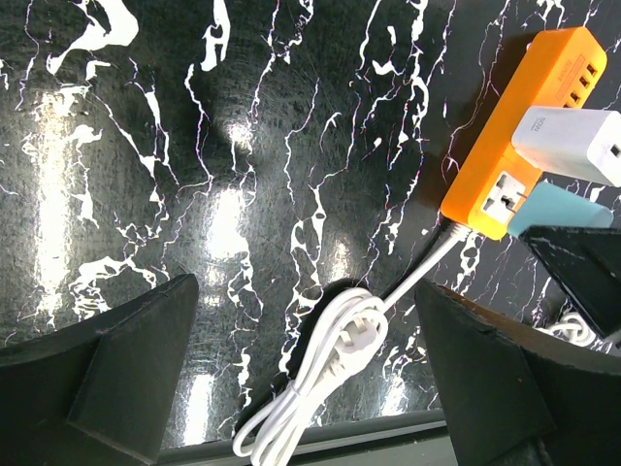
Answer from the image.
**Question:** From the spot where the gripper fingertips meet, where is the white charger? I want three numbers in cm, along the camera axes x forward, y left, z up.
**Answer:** (8.2, -16.4, 7.5)

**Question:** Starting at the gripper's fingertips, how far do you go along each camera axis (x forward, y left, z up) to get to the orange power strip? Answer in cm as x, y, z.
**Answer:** (12.2, -15.6, 11.2)

